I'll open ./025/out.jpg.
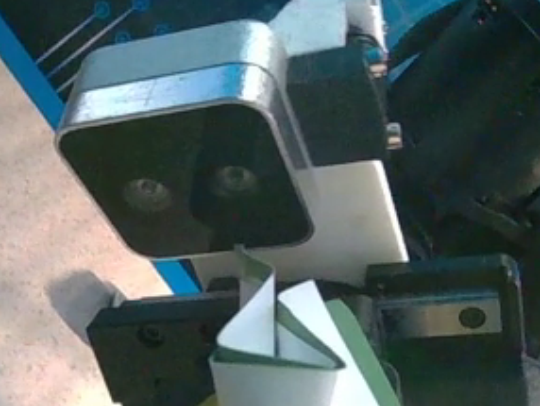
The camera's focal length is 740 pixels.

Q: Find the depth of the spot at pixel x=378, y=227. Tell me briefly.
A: Looks like 15.9 cm.
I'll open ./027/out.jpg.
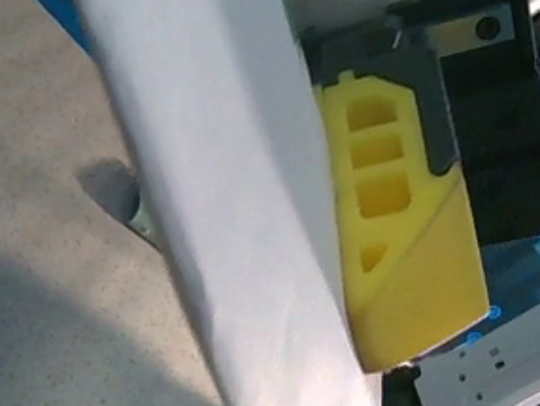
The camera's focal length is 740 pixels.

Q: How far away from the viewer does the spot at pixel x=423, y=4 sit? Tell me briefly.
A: 19.0 cm, roughly.
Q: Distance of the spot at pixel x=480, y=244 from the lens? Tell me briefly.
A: Estimated at 20.1 cm.
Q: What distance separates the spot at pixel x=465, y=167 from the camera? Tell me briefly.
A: It's 19.5 cm away.
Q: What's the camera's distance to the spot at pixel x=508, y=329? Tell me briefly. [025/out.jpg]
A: Approximately 16.4 cm.
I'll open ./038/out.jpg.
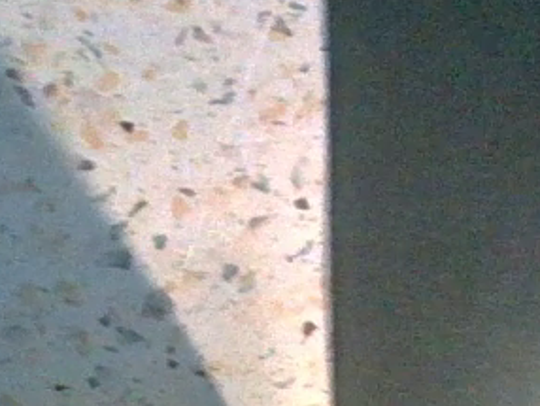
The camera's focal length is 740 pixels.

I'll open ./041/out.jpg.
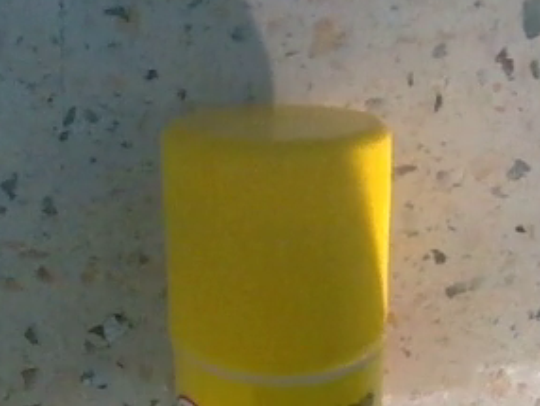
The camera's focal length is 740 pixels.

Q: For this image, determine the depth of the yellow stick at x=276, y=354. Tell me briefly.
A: Looks like 7.6 cm.
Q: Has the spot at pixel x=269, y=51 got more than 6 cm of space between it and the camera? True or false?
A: true
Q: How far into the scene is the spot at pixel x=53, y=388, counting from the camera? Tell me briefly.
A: Depth: 10.2 cm.
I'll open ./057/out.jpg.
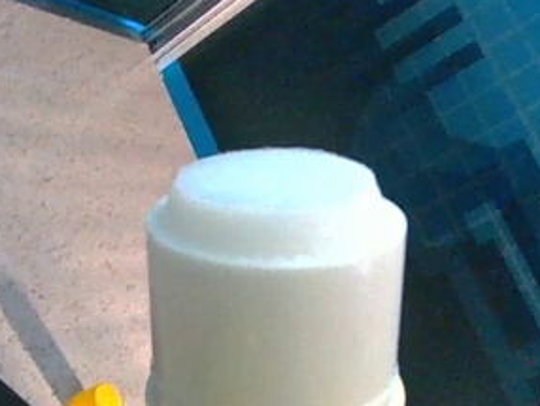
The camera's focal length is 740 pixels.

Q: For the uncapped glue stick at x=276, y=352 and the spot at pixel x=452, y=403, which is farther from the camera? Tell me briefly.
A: The spot at pixel x=452, y=403, by depth.
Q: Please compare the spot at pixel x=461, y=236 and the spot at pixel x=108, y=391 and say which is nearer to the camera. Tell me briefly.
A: The spot at pixel x=108, y=391 is in front.
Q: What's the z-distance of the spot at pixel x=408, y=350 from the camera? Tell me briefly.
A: 76.0 cm or so.
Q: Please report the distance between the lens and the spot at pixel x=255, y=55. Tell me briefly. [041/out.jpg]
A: Its depth is about 9.2 cm.
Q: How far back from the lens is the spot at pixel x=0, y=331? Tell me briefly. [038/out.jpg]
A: Around 8.2 cm.
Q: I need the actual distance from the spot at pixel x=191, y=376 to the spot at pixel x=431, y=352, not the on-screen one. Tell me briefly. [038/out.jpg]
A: 3.1 cm
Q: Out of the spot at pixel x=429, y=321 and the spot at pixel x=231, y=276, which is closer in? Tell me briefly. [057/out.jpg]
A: Closer: the spot at pixel x=231, y=276
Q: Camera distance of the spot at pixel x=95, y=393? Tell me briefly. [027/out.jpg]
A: Depth: 50.5 cm.
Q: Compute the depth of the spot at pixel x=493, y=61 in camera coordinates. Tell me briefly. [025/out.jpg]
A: 20.9 cm or so.
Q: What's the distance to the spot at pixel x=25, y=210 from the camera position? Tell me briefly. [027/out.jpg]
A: Close to 56.3 cm.
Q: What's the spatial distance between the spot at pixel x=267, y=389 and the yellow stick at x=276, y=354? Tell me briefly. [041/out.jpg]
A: The distance is about 0.4 cm.
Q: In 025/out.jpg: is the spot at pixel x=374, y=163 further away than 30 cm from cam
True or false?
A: false
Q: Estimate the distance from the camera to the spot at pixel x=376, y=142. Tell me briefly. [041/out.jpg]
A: Around 7.7 cm.
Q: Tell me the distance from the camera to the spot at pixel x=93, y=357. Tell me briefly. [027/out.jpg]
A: Looks like 52.5 cm.
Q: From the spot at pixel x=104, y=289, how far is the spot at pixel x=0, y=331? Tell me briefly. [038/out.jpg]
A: Somewhere around 1.2 cm.
